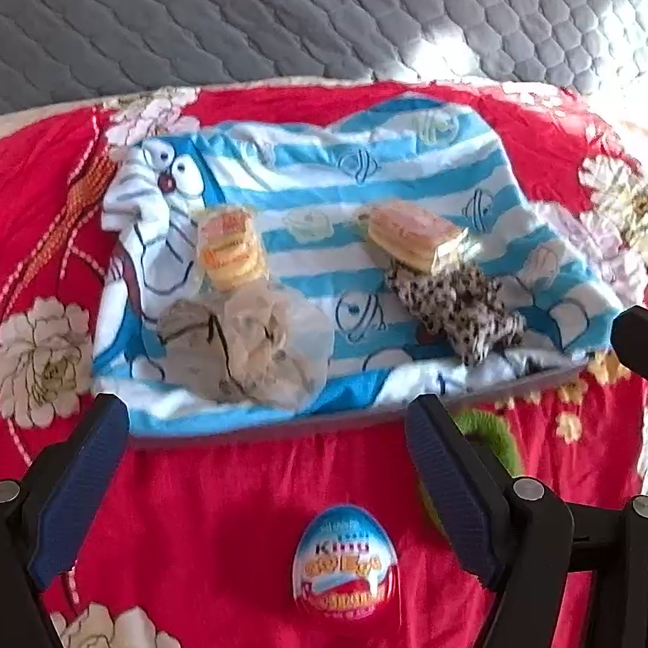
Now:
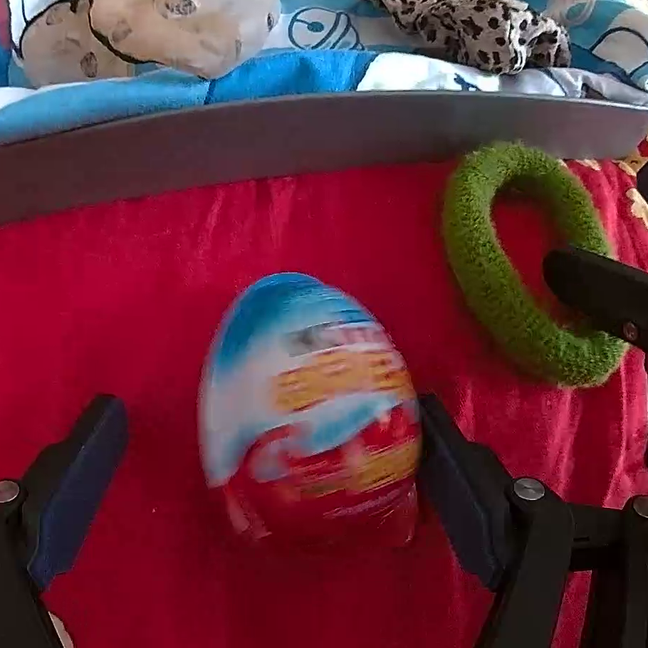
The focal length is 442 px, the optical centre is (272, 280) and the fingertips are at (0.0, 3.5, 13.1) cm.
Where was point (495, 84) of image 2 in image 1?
[464, 375]
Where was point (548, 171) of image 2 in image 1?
[489, 431]
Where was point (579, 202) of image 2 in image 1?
[506, 447]
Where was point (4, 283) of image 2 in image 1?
[165, 493]
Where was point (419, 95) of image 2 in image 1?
[412, 401]
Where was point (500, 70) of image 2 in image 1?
[468, 364]
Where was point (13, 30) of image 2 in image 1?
[142, 303]
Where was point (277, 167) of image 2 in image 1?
[327, 432]
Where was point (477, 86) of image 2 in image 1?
[451, 380]
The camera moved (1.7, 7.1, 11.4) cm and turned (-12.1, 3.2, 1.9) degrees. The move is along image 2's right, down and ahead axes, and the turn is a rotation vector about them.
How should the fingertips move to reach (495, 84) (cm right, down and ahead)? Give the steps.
Match in image 1: (464, 375)
Lens distortion: too large to triangulate
Depth ~ 12.8 cm
Right of the camera ~ 7.7 cm
Down from the camera ~ -6.8 cm
Offset = (right, down, depth) - fingertips = (7.7, -6.8, 12.8) - (0.0, 3.5, 13.1) = (7.7, -10.3, -0.3) cm
Between the fingers? no
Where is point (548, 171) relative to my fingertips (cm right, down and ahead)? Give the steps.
Match in image 1: (489, 431)
Lens distortion: too large to triangulate
Depth ~ 13.0 cm
Right of the camera ~ 9.7 cm
Down from the camera ~ -3.9 cm
Offset = (right, down, depth) - fingertips = (9.7, -3.9, 13.0) - (0.0, 3.5, 13.1) = (9.7, -7.4, -0.1) cm
Between the fingers? no
